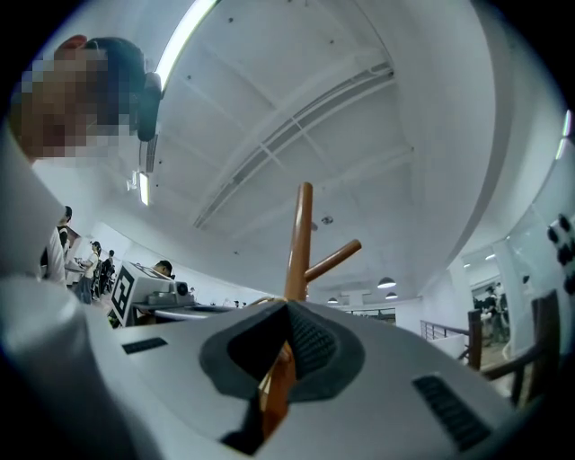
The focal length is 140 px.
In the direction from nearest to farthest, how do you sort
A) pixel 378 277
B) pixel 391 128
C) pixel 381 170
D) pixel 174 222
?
pixel 391 128
pixel 381 170
pixel 174 222
pixel 378 277

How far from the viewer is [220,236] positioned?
4.550 metres

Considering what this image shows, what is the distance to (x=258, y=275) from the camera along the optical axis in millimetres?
5376

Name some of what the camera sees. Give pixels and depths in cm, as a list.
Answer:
- pole [298,243]: 22.6 cm

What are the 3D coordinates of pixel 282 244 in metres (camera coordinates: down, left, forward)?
(0.462, 0.205, 4.522)

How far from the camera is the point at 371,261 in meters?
4.440

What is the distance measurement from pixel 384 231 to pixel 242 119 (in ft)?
13.080

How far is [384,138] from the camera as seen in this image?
1550 millimetres

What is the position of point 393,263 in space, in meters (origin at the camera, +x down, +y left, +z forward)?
(1.222, -3.910, 4.283)

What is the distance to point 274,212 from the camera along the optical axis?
10.624 ft

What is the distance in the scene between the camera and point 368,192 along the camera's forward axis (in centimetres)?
243.4

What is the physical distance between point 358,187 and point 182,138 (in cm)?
329.9

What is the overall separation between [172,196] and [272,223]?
9.244 ft

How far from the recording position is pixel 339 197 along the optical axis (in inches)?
104.33

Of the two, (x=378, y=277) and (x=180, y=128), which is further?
(x=378, y=277)

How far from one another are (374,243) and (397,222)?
40.56 inches

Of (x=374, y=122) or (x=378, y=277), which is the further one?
(x=378, y=277)

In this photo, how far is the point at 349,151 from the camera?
1.859m
